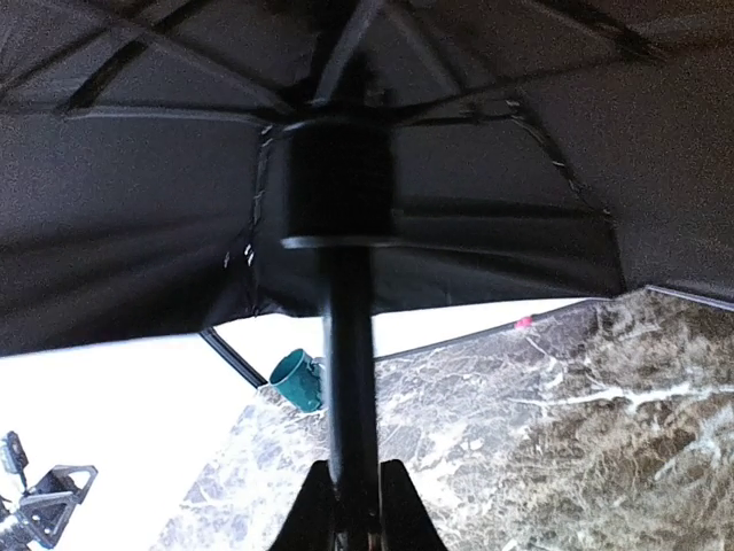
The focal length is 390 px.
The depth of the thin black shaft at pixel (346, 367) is 7.0 cm.
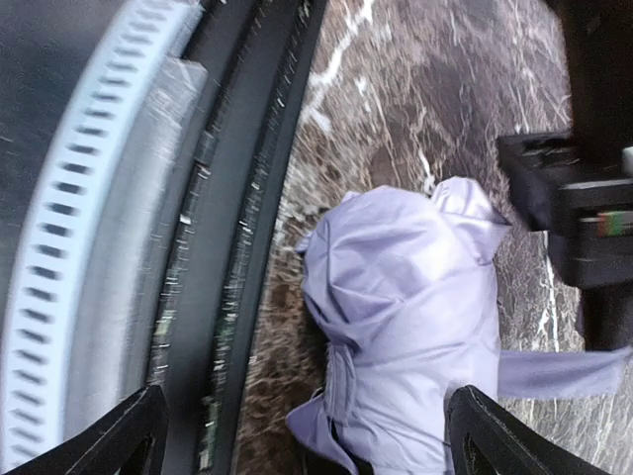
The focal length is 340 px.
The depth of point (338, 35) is 20.0 cm.
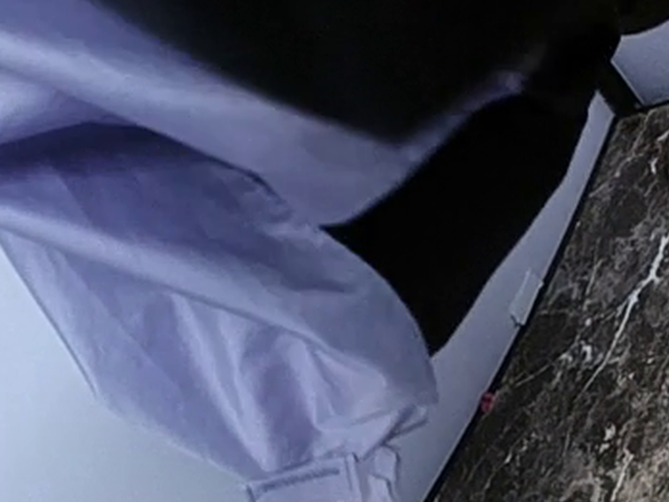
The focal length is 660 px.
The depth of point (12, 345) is 50.0 cm.
